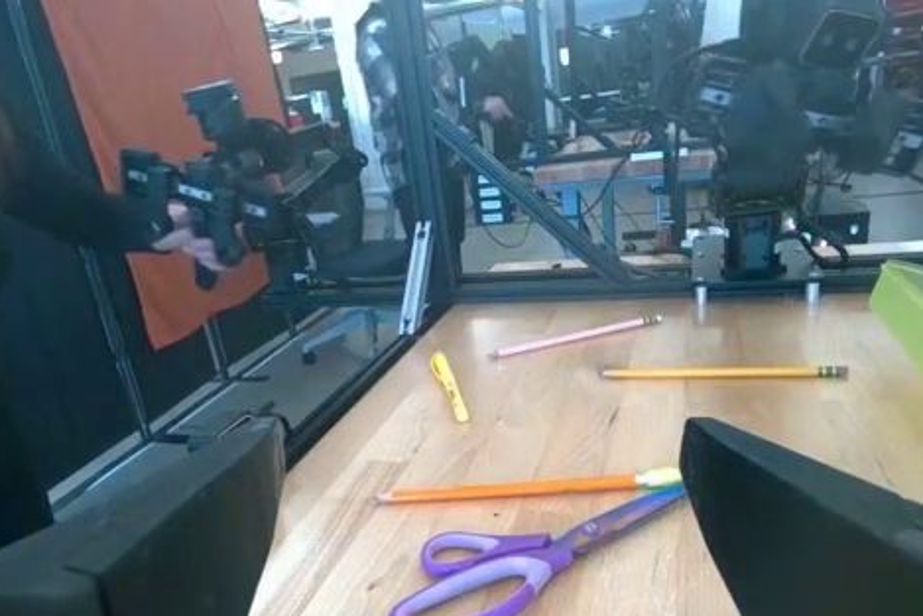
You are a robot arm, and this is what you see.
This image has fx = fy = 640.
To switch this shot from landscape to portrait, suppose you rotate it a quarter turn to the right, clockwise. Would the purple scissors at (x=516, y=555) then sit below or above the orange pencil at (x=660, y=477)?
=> above
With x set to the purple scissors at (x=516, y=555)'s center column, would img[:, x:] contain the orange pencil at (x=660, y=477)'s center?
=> yes
